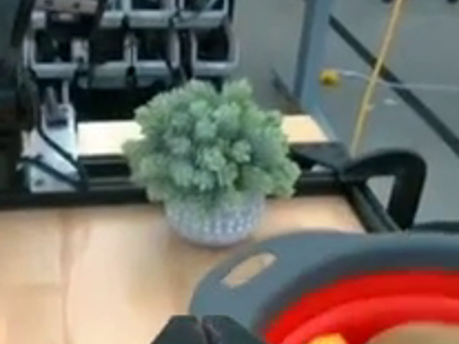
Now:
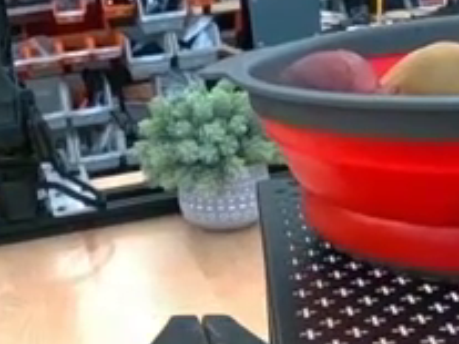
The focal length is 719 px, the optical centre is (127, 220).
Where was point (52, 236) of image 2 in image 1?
[26, 210]
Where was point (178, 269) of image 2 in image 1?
[149, 297]
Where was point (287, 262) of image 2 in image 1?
out of view
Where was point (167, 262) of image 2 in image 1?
[140, 282]
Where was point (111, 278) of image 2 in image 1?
[79, 294]
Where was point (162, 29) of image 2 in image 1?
out of view
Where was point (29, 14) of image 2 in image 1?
out of view
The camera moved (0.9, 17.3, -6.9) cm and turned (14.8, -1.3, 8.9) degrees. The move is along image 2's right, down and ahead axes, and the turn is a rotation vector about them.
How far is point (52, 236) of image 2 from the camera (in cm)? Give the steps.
Match in image 1: (26, 210)
Lens distortion: small
Corrected for the turn = (26, 210) rotated by (-14.8, 1.3, -8.9) degrees = (54, 414)
Disparity in y = 414 - 236 = 178 px
Pixels from centre = 414 - 220 = 194 px
Depth = (focal length * move down - pixels from centre * move ahead) / disparity = (719 * 17.3 - 194 * (-6.9)) / 178 = (12438.7 - (-1338.6)) / 178 = 13777.3 / 178 = 77.4 cm
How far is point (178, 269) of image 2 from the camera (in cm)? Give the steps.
Match in image 1: (149, 297)
Lens distortion: small
Corrected for the turn = (149, 297) rotated by (-14.8, 1.3, -8.9) degrees = (195, 488)
Disparity in y = 488 - 269 = 219 px
Pixels from centre = 488 - 220 = 268 px
Depth = (focal length * move down - pixels from centre * move ahead) / disparity = (719 * 17.3 - 268 * (-6.9)) / 219 = (12438.7 - (-1849.2)) / 219 = 14287.9 / 219 = 65.2 cm
